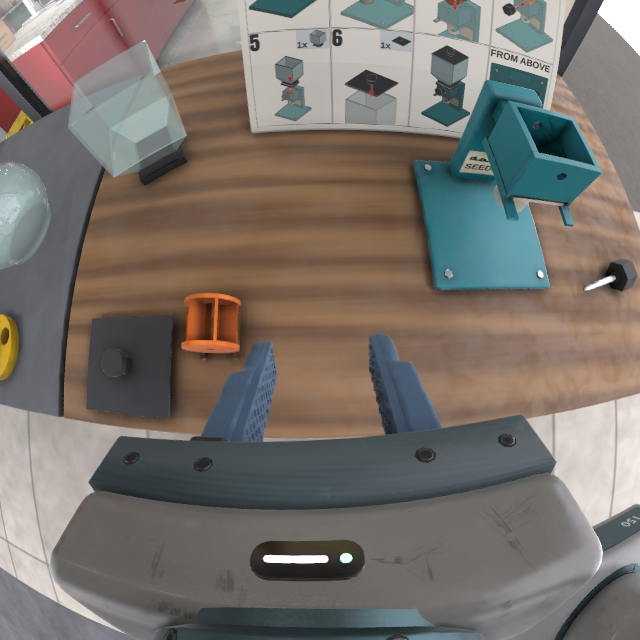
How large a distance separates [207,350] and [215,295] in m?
0.059

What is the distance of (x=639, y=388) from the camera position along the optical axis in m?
0.287

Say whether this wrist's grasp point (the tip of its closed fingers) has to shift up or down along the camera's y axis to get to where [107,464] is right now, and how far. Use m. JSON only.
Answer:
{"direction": "down", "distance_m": 0.019}

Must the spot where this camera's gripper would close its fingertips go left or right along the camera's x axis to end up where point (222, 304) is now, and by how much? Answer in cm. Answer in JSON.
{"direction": "left", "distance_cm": 9.5}

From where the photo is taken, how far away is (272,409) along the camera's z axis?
1.026 ft

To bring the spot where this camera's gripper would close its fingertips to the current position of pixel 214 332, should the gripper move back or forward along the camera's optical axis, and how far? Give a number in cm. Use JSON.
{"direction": "forward", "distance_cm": 11.6}

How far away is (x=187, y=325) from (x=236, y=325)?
4.7 cm

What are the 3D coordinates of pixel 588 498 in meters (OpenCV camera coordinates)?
(1.167, 0.776, 0.935)

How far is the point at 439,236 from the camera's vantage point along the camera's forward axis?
0.335 m

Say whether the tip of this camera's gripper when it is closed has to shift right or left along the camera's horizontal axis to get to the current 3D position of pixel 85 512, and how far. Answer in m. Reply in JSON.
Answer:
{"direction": "left", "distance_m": 0.052}

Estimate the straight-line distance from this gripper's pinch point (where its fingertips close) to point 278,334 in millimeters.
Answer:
172

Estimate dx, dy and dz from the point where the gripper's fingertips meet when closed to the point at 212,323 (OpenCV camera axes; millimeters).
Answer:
(-99, -15, 125)

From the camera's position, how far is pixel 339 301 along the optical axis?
0.334 meters

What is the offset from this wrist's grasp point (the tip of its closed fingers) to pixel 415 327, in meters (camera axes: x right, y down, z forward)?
(0.096, -0.010, 0.161)

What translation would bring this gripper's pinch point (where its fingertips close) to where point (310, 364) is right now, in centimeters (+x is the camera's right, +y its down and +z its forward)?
(-1.0, 2.6, 15.8)

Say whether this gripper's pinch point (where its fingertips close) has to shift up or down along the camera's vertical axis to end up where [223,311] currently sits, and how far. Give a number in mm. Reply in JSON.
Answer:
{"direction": "up", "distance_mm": 26}

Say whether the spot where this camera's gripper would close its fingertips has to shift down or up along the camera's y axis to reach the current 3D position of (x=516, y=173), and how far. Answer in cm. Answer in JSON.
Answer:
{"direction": "up", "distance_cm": 13.0}

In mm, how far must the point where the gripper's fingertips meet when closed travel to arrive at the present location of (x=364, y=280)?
190

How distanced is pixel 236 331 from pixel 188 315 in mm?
48

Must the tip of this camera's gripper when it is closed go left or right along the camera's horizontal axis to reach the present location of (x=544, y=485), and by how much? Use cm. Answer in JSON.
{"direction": "right", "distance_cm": 4.4}
